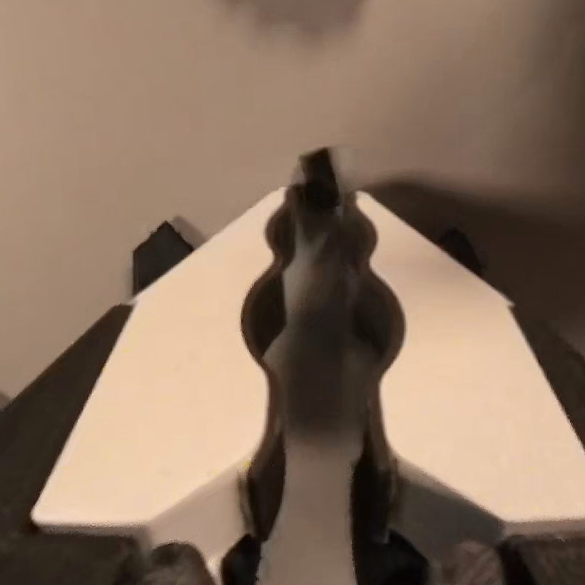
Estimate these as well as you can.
Input: how far is it the spot at pixel [327, 107] to the spot at pixel [518, 281]
(A) 3.3in
(B) 5.3in
Output: A
Input: How much distance separates the camera from the spot at pixel [518, 281]?
(A) 2.5in
(B) 4.1in
(C) 7.0in
Output: C
Input: Which object has the greater depth, the spot at pixel [327, 107] or the spot at pixel [108, 350]?
(A) the spot at pixel [327, 107]
(B) the spot at pixel [108, 350]
Output: A
Input: What depth does the camera see the spot at pixel [34, 504] at?
(A) 3.8in
(B) 1.4in
(C) 2.7in
(D) 1.9in
Output: C
Input: If I'm looking through this camera, how far away is the spot at pixel [574, 431]?
(A) 1.8in
(B) 1.1in
(C) 2.9in
(D) 0.7in
Output: C
Input: Where along the depth axis is the spot at pixel [393, 332], counting from the camera?
(A) 3.8in
(B) 1.8in
Output: A
